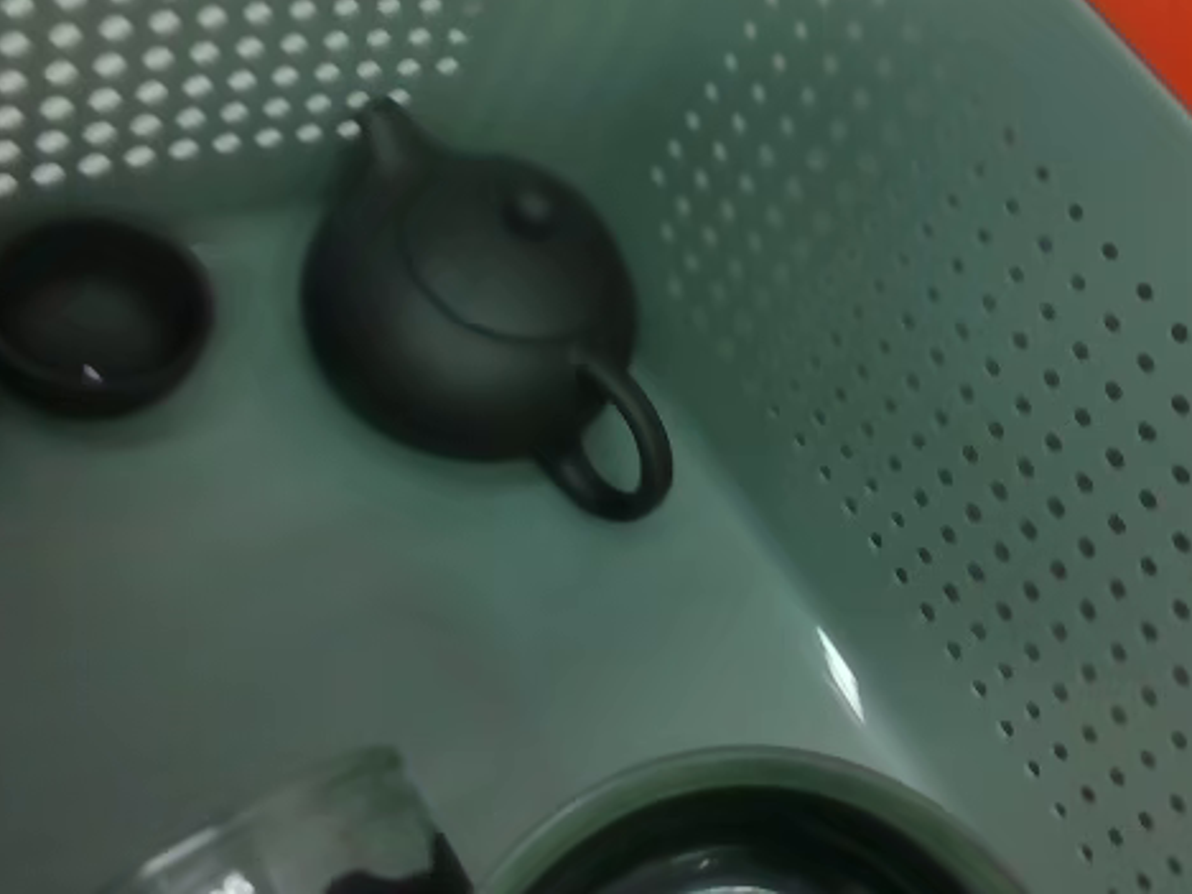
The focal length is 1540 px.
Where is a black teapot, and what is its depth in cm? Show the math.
Position in the image: (467, 289)
Opposite edges: (456, 455), (560, 181)
Size in the image = √((560 − 456)² + (455 − 181)²) = 293 px
Actual size ≈ 6.8 cm
Depth = focal length × actual size / size in the image = 1540 × 6.8 / 293 = 35.7 cm
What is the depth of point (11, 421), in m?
0.325
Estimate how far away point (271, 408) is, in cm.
35.2
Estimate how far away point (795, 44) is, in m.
0.331
